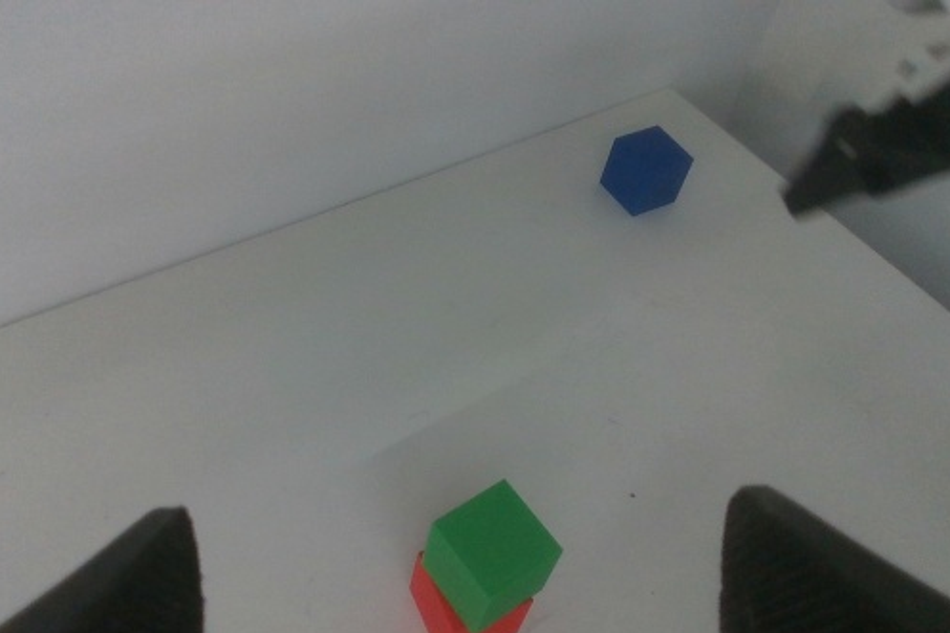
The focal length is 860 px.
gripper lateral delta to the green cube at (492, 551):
0.022 meters right
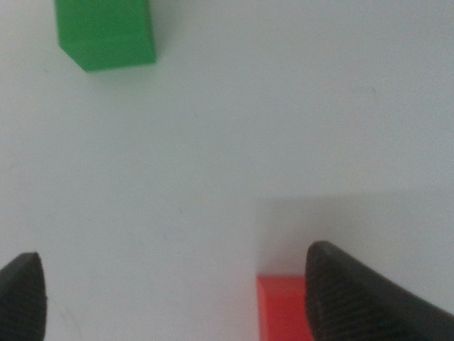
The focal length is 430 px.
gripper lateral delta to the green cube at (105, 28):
0.040 meters left
